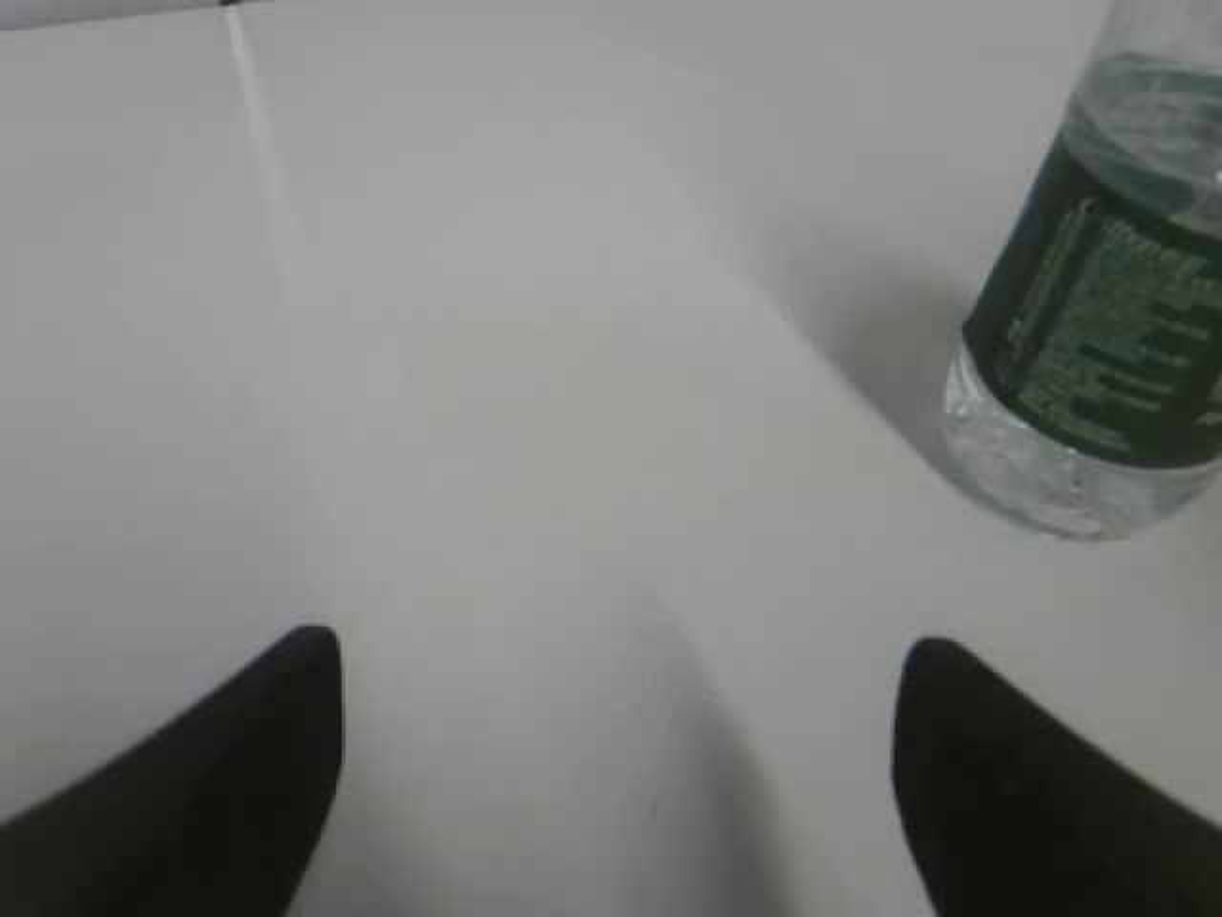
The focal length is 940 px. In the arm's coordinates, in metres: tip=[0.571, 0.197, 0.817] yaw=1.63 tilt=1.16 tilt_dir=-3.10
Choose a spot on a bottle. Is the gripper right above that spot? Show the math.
Bottle: at (1108, 325)
Where the gripper would land: (612, 836)
Offset right in the image ≈ 0.090 m
Offset up in the image ≈ 0.075 m
Image right, in the arm's axes = (cos(yaw), sin(yaw)) = (cos(1.63), sin(1.63)) = (-0.059, 0.998)
Image up, in the arm's axes = (-sin(yaw), cos(yaw)) = (-0.998, -0.059)
Move = offset right * image right + offset up * image up = 0.090 * (-0.059, 0.998) + 0.075 * (-0.998, -0.059) = (-0.080, 0.085) m
New position = tip + move = (0.571, 0.197) + (-0.080, 0.085) = (0.491, 0.282) m
Length of the move = sqrt((-0.080)^2 + 0.085^2) = 0.117 m
Lined up (within 0.02 m)? 0.117 >= 0.02, so no
